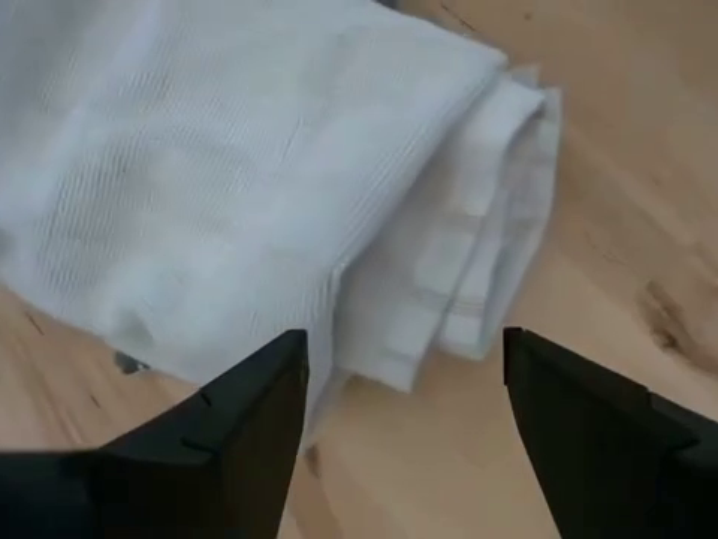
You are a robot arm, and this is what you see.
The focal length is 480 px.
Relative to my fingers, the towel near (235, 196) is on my left.
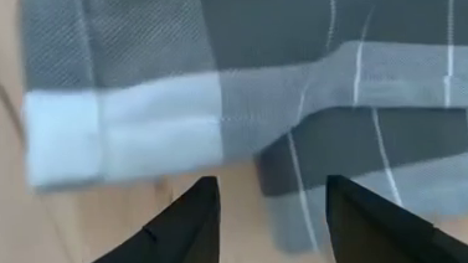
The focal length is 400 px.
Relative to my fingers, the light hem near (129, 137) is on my left.
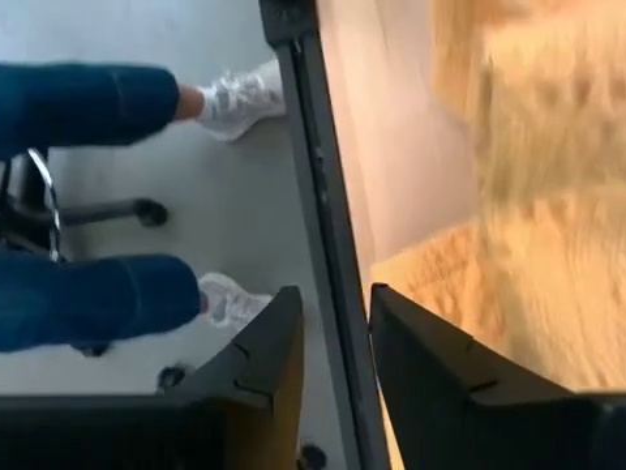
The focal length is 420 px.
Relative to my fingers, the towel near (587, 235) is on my right.
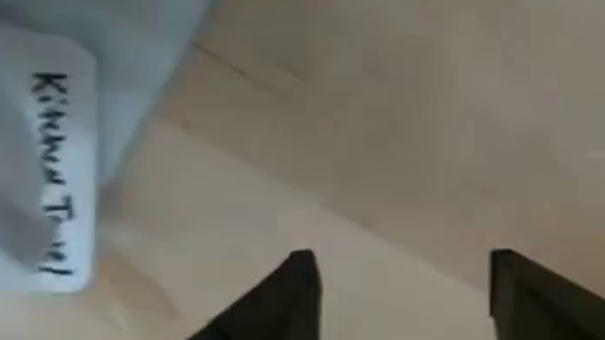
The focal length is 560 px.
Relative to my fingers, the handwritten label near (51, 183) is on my left.
